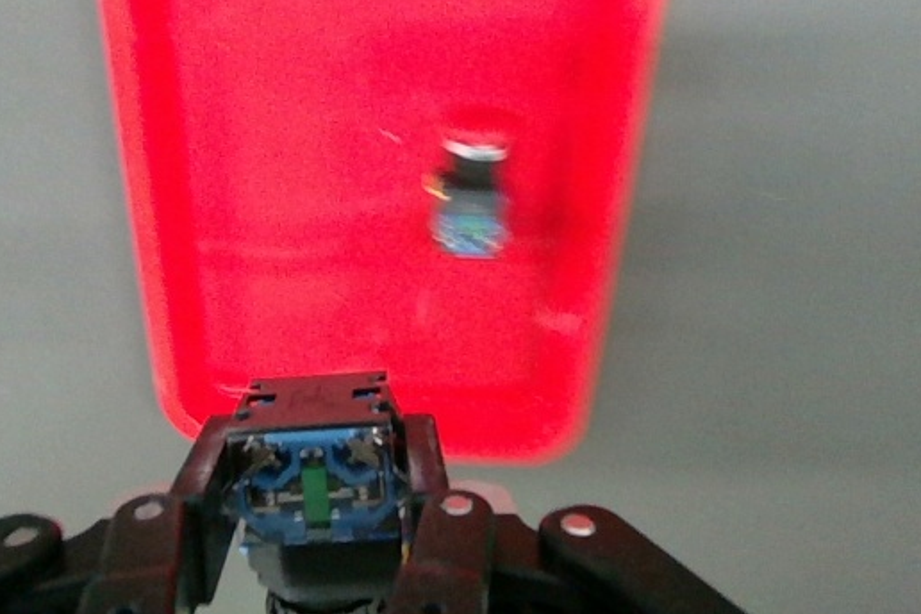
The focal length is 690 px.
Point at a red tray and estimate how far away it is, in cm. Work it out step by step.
Pixel: (302, 40)
Edges: (125, 171), (630, 180)
Apparent size = sqrt((630 - 125)^2 + (180 - 171)^2) = 505 px
Actual size ≈ 26.9 cm
Depth = focal length * actual size / apparent size = 690 * 26.9 / 505 = 36.8 cm
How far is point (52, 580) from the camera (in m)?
0.11
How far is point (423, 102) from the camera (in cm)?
37.1
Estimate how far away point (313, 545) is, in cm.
14.1
